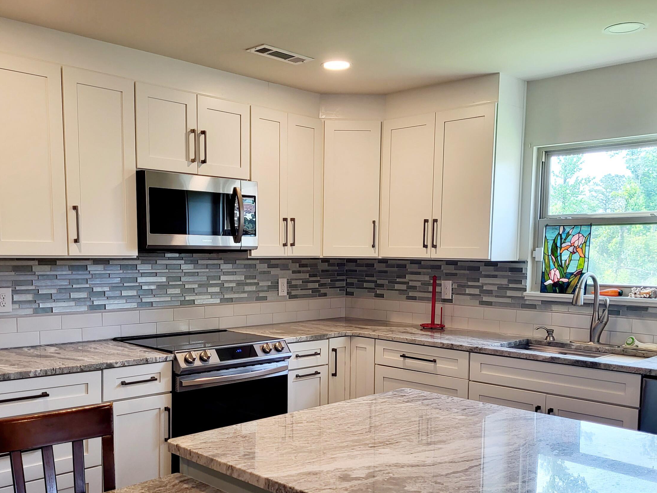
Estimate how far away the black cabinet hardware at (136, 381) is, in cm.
320.3
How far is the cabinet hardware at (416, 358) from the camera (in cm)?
392.2
